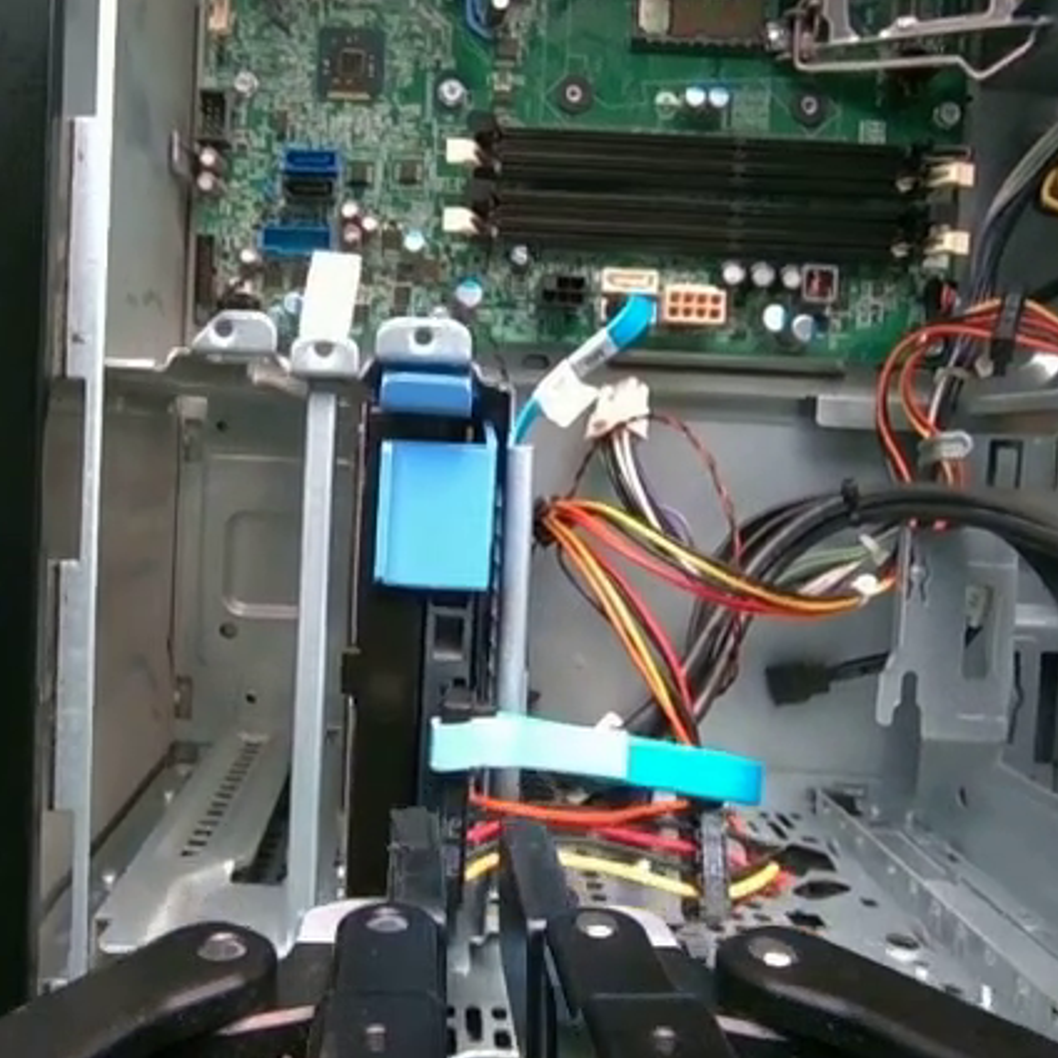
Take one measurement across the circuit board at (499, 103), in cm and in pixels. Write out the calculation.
True span: about 24.4 cm
Endpoints: (202, 92), (962, 121)
Apparent span = sqrt((962 - 202)^2 + (121 - 92)^2) = 761 px
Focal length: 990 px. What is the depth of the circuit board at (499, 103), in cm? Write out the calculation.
Depth = focal length * true span / apparent span = 990 * 24.4 / 761 = 31.7 cm
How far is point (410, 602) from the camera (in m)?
0.186
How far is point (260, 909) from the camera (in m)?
0.211
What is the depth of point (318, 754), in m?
0.187
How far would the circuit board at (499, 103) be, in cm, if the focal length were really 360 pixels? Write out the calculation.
Depth = focal length * true span / apparent span = 360 * 24.4 / 761 = 11.5 cm
